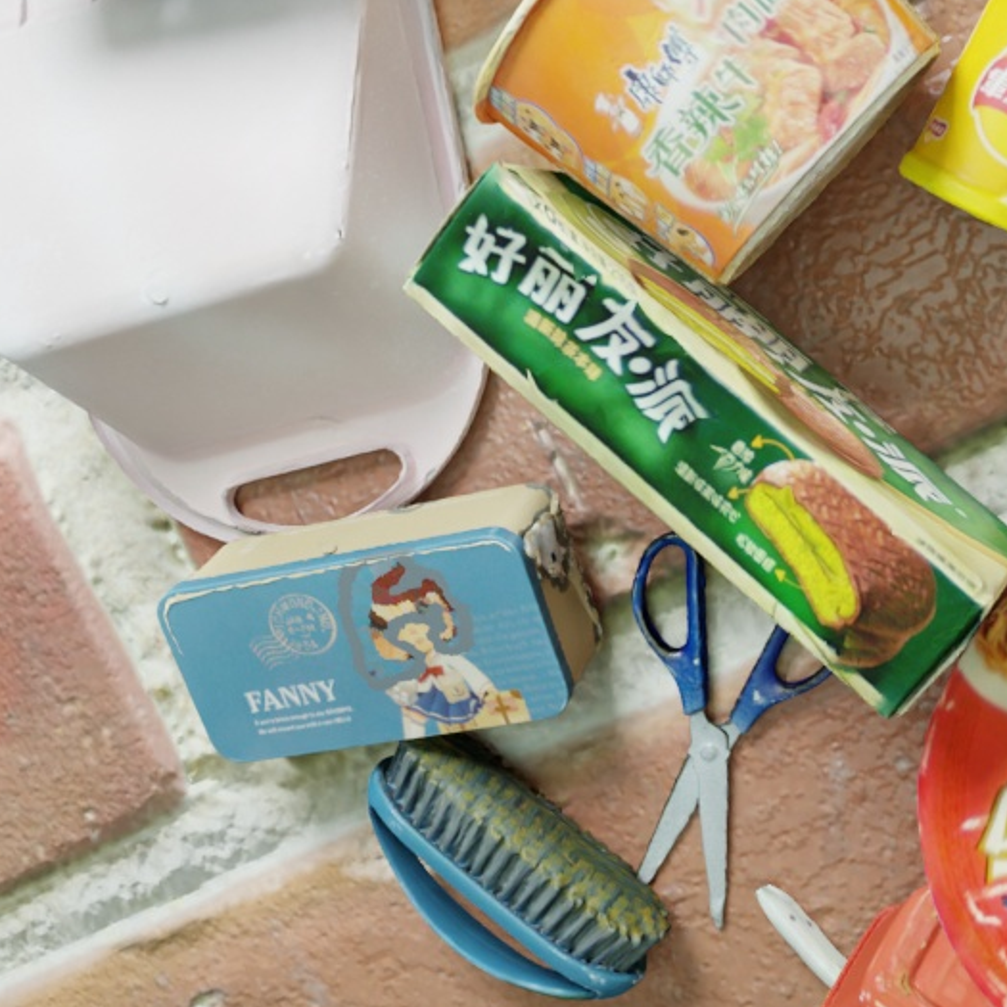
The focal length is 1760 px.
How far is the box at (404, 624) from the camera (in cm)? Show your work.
Opposite edges: (177, 666), (590, 588)
Actual size parallel to the image plane ≈ 17.6 cm
Apparent size = √((590 - 177)² + (666 - 588)²) = 420 px
Depth = focal length · actual size / apparent size = 1760 · 17.6 / 420 = 73.8 cm
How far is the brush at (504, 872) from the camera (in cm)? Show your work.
Opposite edges: (373, 768), (636, 985)
Actual size parallel to the image plane ≈ 14.4 cm
Apparent size = √((636 - 373)² + (985 - 768)²) = 341 px
Depth = focal length · actual size / apparent size = 1760 · 14.4 / 341 = 74.3 cm
